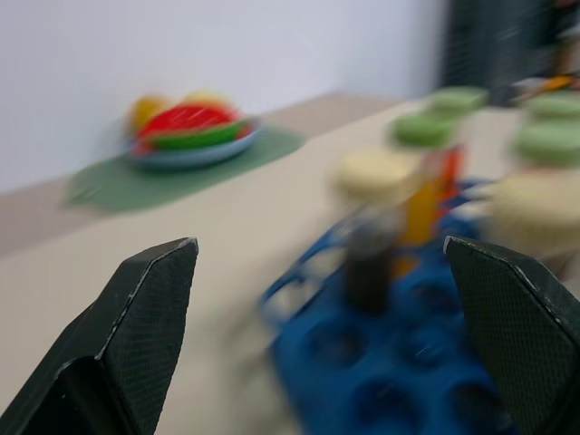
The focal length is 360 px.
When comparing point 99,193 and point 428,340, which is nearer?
point 428,340

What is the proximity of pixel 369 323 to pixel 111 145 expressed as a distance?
1.725 ft

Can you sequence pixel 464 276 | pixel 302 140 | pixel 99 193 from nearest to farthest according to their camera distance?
pixel 464 276 < pixel 99 193 < pixel 302 140

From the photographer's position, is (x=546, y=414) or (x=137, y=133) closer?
(x=546, y=414)

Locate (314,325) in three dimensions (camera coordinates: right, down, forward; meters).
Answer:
(0.011, 0.052, 0.173)

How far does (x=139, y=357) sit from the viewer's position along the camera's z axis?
6.5cm

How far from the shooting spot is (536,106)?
0.21 m

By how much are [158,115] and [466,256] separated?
1.669 ft

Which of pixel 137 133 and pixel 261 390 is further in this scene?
pixel 137 133

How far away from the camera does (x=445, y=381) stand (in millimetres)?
141

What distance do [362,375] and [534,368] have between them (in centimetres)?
9.4

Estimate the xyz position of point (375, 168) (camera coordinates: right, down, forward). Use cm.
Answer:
(3.6, -2.2, 15.2)

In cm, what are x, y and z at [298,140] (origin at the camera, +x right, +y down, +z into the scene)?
(1.2, -12.5, 57.0)

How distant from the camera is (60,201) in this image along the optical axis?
443mm

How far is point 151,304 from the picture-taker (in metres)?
0.07

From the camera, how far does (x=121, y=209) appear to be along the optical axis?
16.10 inches

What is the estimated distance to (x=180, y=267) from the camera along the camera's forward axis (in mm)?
88

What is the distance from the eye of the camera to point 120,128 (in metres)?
0.56

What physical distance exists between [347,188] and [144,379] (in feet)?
0.36

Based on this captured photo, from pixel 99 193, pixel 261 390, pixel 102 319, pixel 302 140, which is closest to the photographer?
pixel 102 319

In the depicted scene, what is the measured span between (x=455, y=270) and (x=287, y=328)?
0.10m

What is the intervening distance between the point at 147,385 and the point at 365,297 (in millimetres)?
126

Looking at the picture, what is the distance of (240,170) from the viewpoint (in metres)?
0.48
